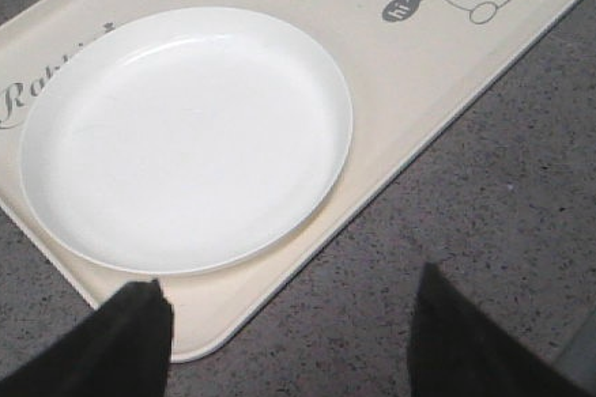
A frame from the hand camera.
The true width of the plate is 180 mm.
The camera is separated from the plate by 379 mm.
